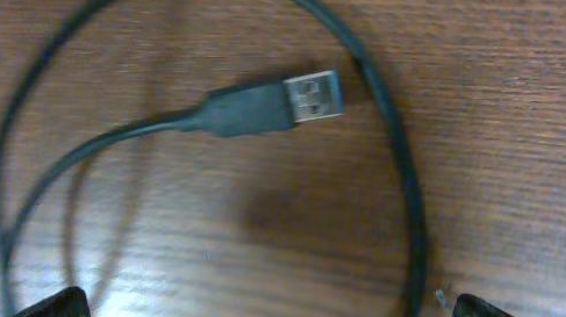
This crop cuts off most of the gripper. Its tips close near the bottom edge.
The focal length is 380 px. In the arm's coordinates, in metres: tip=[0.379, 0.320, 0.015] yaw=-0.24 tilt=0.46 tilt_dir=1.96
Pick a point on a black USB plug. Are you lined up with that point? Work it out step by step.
Black USB plug: pixel (259, 108)
Spot straight below the gripper: (293, 281)
Offset right in the image ≈ -0.008 m
Offset up in the image ≈ 0.052 m
Image right, in the arm's axes = (cos(yaw), sin(yaw)) = (cos(-0.24), sin(-0.24)) = (0.971, -0.238)
Image up, in the arm's axes = (-sin(yaw), cos(yaw)) = (0.238, 0.971)
Move = offset right × image right + offset up × image up = -0.008 × (0.971, -0.238) + 0.052 × (0.238, 0.971) = (0.005, 0.052) m
Target = tip + move = (0.379, 0.320) + (0.005, 0.052) = (0.384, 0.372) m
Distance to move = √(0.005² + 0.052²) = 0.052 m
Lined up (within 0.02 m)? 0.052 ≥ 0.02, so no
